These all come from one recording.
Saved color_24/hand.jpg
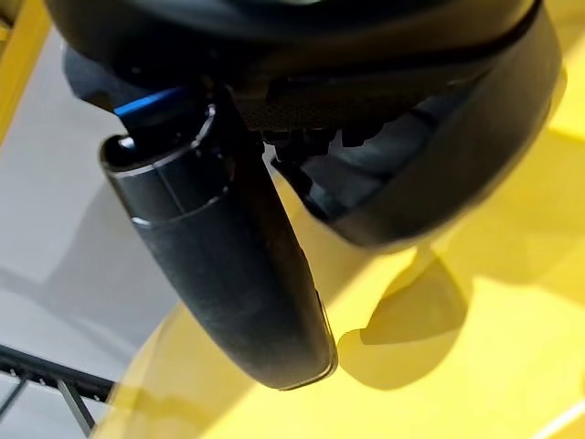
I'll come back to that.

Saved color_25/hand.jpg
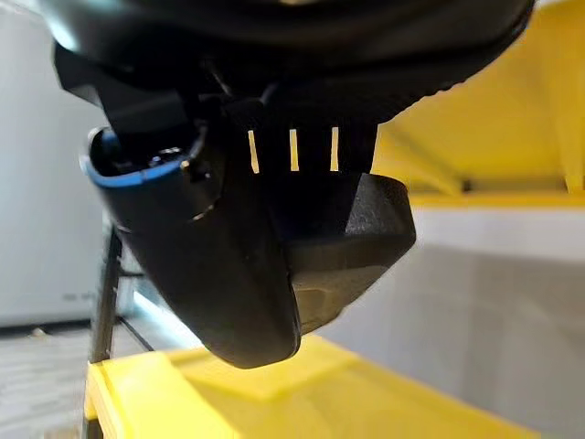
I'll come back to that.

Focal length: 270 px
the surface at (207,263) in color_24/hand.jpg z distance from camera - 6 cm
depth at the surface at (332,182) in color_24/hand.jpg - 14 cm
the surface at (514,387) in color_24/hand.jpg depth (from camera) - 9 cm
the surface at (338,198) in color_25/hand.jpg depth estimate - 8 cm
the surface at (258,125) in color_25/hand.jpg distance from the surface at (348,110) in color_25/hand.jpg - 2 cm
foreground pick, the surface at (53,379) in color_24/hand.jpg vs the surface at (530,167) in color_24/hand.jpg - The surface at (530,167) in color_24/hand.jpg
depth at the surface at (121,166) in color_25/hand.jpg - 6 cm
